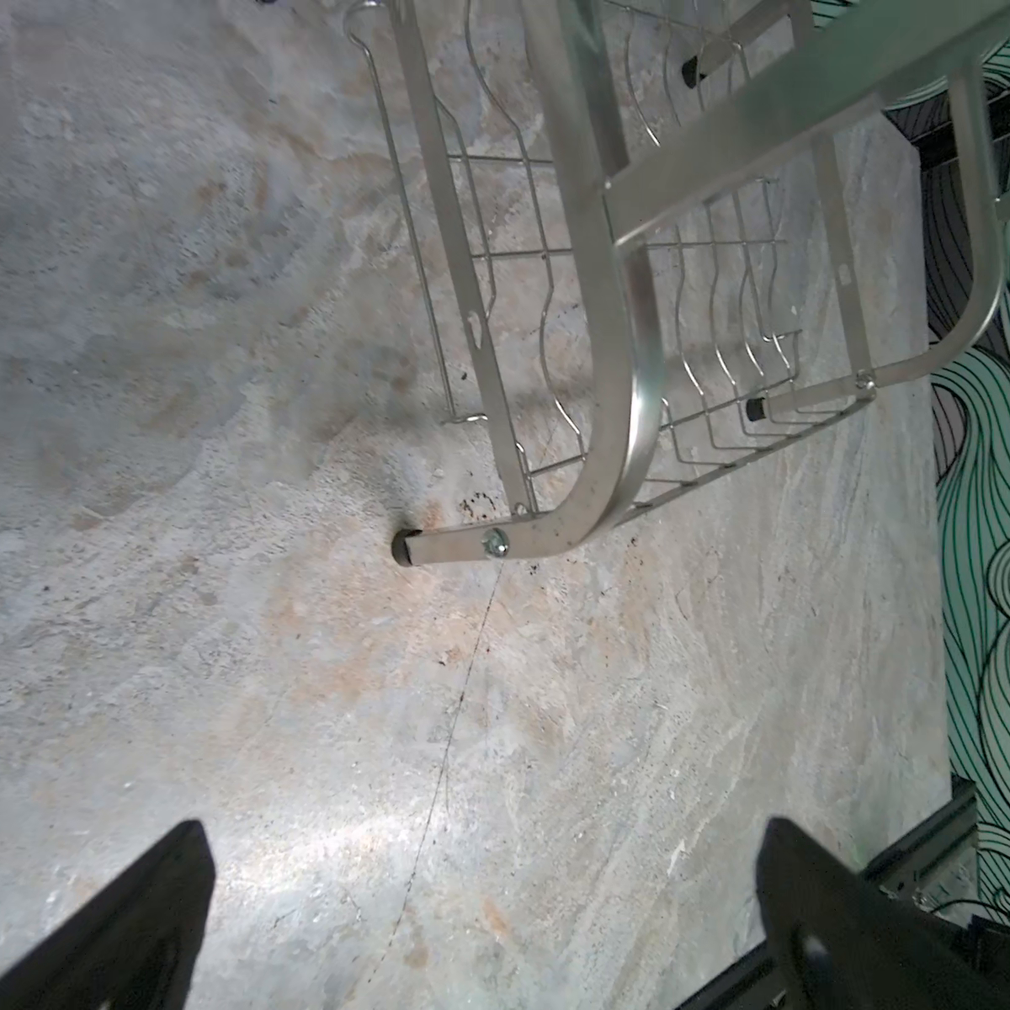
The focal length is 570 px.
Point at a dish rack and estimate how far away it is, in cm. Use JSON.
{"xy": [644, 366], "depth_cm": 12.8}
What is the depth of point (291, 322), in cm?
23.1
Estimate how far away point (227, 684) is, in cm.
21.2
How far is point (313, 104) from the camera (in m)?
0.24
